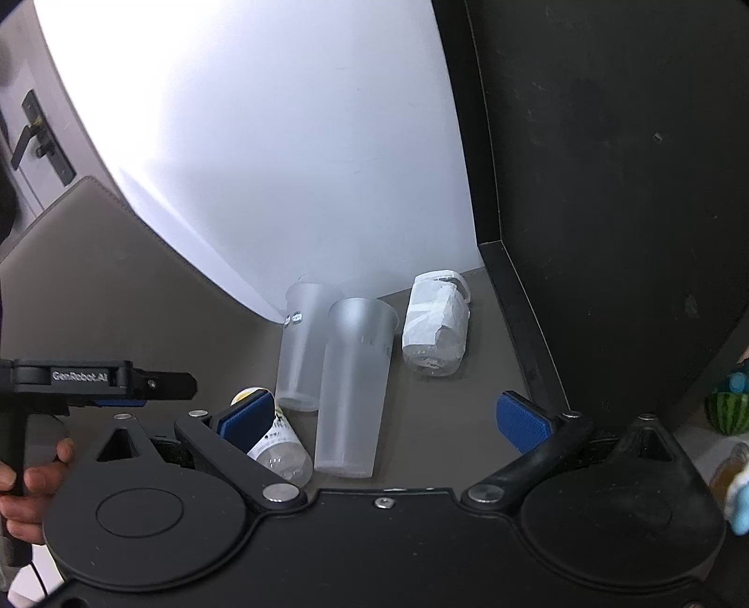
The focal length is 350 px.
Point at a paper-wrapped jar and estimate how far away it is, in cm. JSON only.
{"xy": [436, 332], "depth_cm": 33.2}
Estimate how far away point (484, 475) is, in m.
0.273
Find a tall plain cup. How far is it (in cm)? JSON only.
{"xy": [354, 388], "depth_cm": 33.1}
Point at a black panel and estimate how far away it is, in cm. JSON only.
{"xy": [609, 211], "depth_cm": 15.0}
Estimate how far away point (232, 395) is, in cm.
42.8
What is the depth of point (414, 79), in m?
0.309
